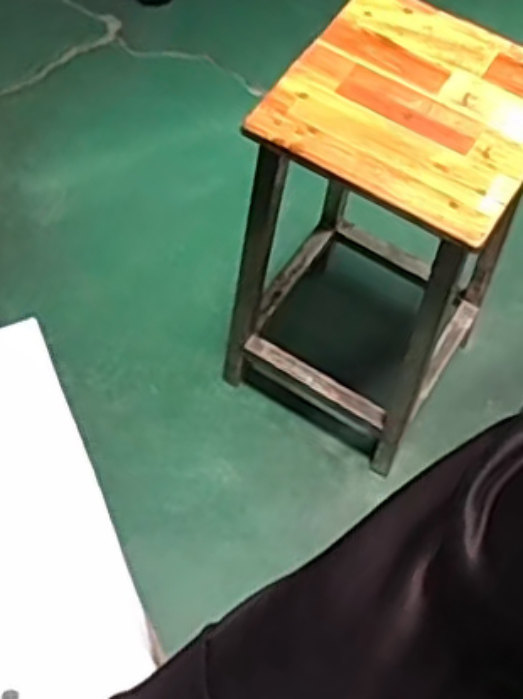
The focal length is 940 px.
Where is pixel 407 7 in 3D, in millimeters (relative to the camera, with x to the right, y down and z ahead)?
(176, -413, 1102)

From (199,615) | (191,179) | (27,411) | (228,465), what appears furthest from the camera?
(191,179)

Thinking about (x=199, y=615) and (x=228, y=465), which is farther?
(x=228, y=465)

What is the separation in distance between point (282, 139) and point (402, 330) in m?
0.655

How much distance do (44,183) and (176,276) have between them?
12.13 inches

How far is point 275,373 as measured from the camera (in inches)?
57.46

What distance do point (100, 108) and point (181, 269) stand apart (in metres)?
0.406

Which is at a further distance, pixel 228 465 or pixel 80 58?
pixel 80 58

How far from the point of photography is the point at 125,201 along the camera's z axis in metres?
1.682

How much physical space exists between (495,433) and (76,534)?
0.345 m

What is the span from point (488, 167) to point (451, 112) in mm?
86

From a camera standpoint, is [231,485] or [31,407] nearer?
[31,407]

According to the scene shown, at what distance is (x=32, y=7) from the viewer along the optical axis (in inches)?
76.90

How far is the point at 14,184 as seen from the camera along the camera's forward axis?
169.6 centimetres

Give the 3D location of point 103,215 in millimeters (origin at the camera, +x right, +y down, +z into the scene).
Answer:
(-277, -239, 1664)

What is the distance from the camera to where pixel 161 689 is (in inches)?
15.76

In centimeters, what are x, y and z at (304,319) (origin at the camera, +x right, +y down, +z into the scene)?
(7.3, -5.2, 157.7)

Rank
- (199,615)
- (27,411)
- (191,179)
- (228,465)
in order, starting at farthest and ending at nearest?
(191,179) > (228,465) > (199,615) > (27,411)

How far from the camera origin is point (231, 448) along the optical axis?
1477mm

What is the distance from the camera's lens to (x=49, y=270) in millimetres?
1577

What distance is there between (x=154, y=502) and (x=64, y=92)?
2.834 ft

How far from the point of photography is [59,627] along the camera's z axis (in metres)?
0.578

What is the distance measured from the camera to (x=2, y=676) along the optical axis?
56.4 cm
